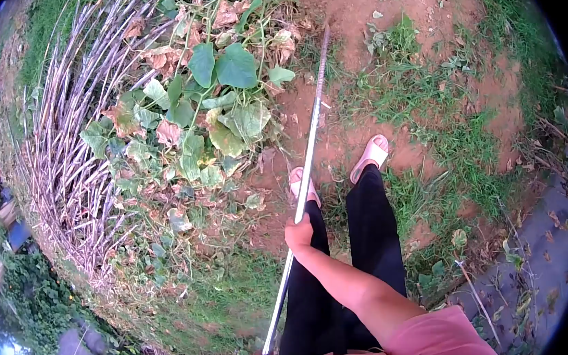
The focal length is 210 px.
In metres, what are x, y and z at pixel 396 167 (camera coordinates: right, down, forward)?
(0.552, -0.052, 0.923)

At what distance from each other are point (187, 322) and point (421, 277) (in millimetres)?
2361

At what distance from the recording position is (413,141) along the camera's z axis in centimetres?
86.1

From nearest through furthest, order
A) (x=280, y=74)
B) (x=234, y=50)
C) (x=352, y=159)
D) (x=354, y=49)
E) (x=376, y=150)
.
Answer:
1. (x=234, y=50)
2. (x=280, y=74)
3. (x=354, y=49)
4. (x=376, y=150)
5. (x=352, y=159)

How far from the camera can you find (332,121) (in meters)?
0.829

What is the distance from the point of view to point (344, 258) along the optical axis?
1109 mm

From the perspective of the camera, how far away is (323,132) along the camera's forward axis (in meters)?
0.845

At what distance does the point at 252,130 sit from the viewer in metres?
0.609

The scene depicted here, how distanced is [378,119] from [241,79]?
1.903ft

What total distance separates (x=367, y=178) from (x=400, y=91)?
395mm

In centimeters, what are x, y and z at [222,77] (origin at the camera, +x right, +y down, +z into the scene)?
(-16.3, -27.4, 50.7)

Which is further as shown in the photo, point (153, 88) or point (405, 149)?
point (405, 149)

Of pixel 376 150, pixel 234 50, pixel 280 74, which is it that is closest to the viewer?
pixel 234 50

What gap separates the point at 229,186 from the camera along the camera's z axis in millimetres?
804

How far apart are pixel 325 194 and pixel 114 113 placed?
92.0cm

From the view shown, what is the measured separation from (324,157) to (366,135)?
0.219 meters

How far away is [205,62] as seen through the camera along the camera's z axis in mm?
498

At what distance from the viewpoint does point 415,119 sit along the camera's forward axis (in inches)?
31.01

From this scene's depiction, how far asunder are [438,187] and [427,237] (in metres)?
0.371

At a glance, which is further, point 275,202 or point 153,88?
point 275,202

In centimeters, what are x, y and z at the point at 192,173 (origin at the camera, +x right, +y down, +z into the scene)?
(-36.3, -1.8, 77.7)

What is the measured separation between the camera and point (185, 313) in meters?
1.621

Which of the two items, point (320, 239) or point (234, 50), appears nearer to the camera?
point (234, 50)
